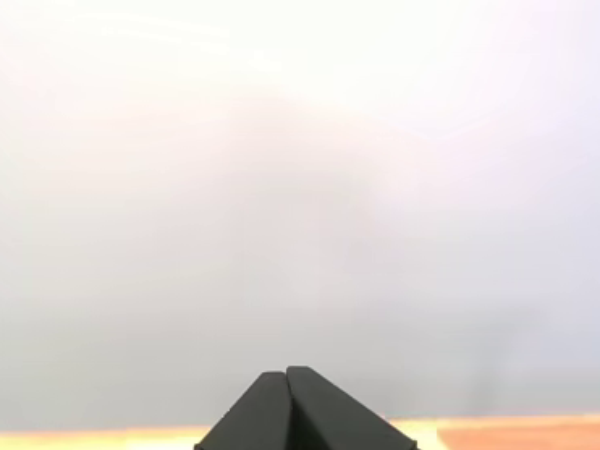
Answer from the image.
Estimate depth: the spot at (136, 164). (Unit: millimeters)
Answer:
954 millimeters
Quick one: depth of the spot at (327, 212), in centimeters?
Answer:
104.7 centimeters
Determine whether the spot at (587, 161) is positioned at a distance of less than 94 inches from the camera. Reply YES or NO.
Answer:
YES
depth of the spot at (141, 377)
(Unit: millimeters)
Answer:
1024 millimeters
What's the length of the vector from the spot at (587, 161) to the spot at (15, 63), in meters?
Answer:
0.928 meters
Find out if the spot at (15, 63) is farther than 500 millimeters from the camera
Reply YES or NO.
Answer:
YES
